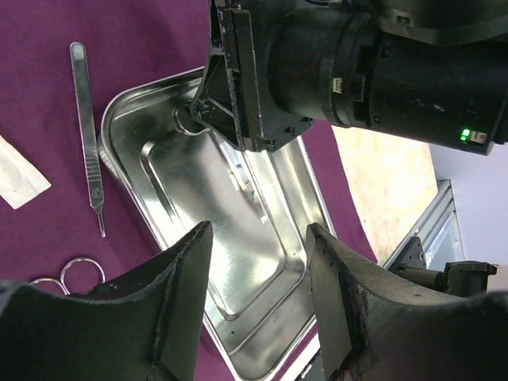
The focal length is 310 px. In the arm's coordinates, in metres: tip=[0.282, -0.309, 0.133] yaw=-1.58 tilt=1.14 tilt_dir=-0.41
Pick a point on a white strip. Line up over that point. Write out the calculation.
White strip: at (21, 182)
Spot straight below the gripper: (163, 230)
Error right in the picture: about -0.091 m
Error up in the picture: about 0.027 m
Picture right, in the arm's axes = (cos(yaw), sin(yaw)) = (cos(-1.58), sin(-1.58)) = (-0.009, -1.000)
Picture up, in the arm's axes = (-sin(yaw), cos(yaw)) = (1.000, -0.009)
Move = error right * picture right + error up * picture up = -0.091 * (-0.009, -1.000) + 0.027 * (1.000, -0.009) = (0.028, 0.091) m
Target = tip + move = (0.282, -0.309) + (0.028, 0.091) = (0.310, -0.218) m
Distance to move = sqrt(0.028^2 + 0.091^2) = 0.095 m
Already lined up (within 0.02 m)? 0.095 >= 0.02, so no
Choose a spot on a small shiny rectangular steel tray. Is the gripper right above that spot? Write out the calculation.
Small shiny rectangular steel tray: at (259, 198)
Spot straight below the gripper: (163, 230)
Error right in the picture: about 0.099 m
Error up in the picture: about 0.031 m
Picture right, in the arm's axes = (cos(yaw), sin(yaw)) = (cos(-1.58), sin(-1.58)) = (-0.009, -1.000)
Picture up, in the arm's axes = (-sin(yaw), cos(yaw)) = (1.000, -0.009)
Move = error right * picture right + error up * picture up = 0.099 * (-0.009, -1.000) + 0.031 * (1.000, -0.009) = (0.030, -0.099) m
Target = tip + move = (0.282, -0.309) + (0.030, -0.099) = (0.312, -0.408) m
Distance to move = sqrt(0.030^2 + (-0.099)^2) = 0.103 m
Lined up (within 0.02 m)? 0.103 >= 0.02, so no
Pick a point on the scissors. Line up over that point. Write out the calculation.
Scissors: at (60, 283)
Spot straight below the gripper: (163, 230)
Error right in the picture: about -0.067 m
Error up in the picture: about -0.034 m
Picture right, in the arm's axes = (cos(yaw), sin(yaw)) = (cos(-1.58), sin(-1.58)) = (-0.009, -1.000)
Picture up, in the arm's axes = (-sin(yaw), cos(yaw)) = (1.000, -0.009)
Move = error right * picture right + error up * picture up = -0.067 * (-0.009, -1.000) + (-0.034) * (1.000, -0.009) = (-0.033, 0.067) m
Target = tip + move = (0.282, -0.309) + (-0.033, 0.067) = (0.249, -0.242) m
Distance to move = sqrt((-0.033)^2 + 0.067^2) = 0.075 m
Already lined up (within 0.02 m)? 0.075 >= 0.02, so no
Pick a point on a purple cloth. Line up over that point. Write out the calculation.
Purple cloth: at (141, 41)
Spot straight below the gripper: (163, 230)
Error right in the picture: about -0.027 m
Error up in the picture: about 0.140 m
Picture right, in the arm's axes = (cos(yaw), sin(yaw)) = (cos(-1.58), sin(-1.58)) = (-0.009, -1.000)
Picture up, in the arm's axes = (-sin(yaw), cos(yaw)) = (1.000, -0.009)
Move = error right * picture right + error up * picture up = -0.027 * (-0.009, -1.000) + 0.140 * (1.000, -0.009) = (0.140, 0.026) m
Target = tip + move = (0.282, -0.309) + (0.140, 0.026) = (0.422, -0.283) m
Distance to move = sqrt(0.140^2 + 0.026^2) = 0.142 m
Already lined up (within 0.02 m)? 0.142 >= 0.02, so no
